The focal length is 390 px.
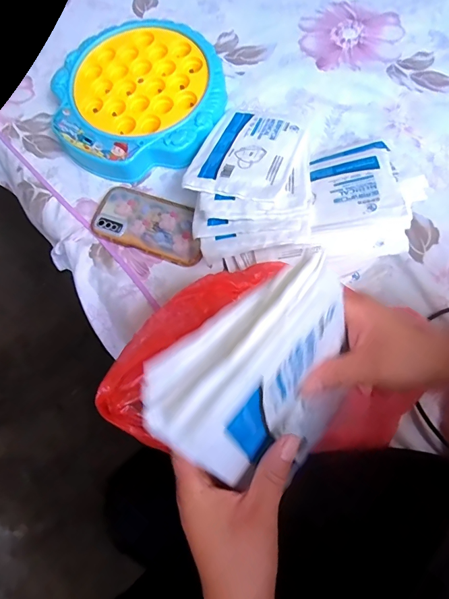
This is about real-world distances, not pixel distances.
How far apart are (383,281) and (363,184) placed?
0.125 m

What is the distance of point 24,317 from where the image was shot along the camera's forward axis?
1095mm

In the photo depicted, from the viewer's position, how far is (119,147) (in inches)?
21.96

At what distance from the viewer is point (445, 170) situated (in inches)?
21.88

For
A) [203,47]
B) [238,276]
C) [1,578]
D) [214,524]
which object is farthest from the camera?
[1,578]

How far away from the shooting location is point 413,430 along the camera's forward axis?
0.447 m

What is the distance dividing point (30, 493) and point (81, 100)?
856 millimetres

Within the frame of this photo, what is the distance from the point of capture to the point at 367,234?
46.9 centimetres

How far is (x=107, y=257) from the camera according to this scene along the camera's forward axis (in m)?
0.547

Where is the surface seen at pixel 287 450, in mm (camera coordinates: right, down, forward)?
(41, 98, 254)

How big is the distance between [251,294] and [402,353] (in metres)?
0.121

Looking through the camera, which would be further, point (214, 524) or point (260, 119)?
point (260, 119)

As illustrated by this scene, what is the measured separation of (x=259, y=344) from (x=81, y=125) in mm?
516

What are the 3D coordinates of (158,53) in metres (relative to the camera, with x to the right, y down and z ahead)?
(-0.104, -0.386, 0.614)

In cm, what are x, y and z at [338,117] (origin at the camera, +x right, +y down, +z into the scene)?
(17.4, -27.8, 59.5)

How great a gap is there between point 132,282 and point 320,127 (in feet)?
1.202

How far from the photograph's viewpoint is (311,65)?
0.626m

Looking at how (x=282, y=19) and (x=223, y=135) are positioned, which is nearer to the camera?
(x=223, y=135)

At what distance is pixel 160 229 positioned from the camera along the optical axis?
0.540 meters

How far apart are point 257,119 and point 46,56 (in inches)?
16.37

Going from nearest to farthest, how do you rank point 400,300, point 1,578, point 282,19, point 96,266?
1. point 400,300
2. point 96,266
3. point 282,19
4. point 1,578

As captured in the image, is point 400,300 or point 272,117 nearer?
point 400,300

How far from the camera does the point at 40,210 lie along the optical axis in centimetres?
59.5
